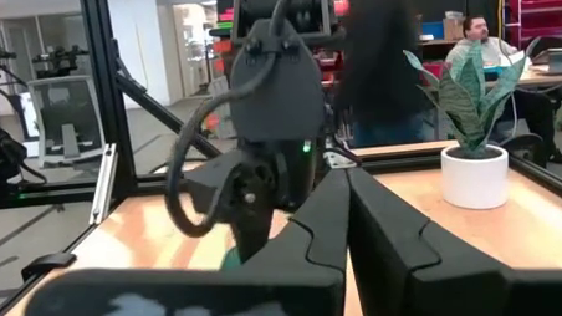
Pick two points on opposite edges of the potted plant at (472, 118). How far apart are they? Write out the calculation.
Physical size ≈ 22.1 cm
Endpoints: (465, 56), (483, 208)
Apparent size = sqrt((483 - 465)^2 + (208 - 56)^2) = 153 px
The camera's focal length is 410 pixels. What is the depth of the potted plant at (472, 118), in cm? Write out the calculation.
Depth = focal length * physical size / apparent size = 410 * 22.1 / 153 = 59.2 cm
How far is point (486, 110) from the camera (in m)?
0.571
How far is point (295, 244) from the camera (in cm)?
6.5
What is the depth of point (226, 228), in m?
0.601
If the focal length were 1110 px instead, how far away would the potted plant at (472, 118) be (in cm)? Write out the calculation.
Depth = focal length * physical size / apparent size = 1110 * 22.1 / 153 = 160.3 cm
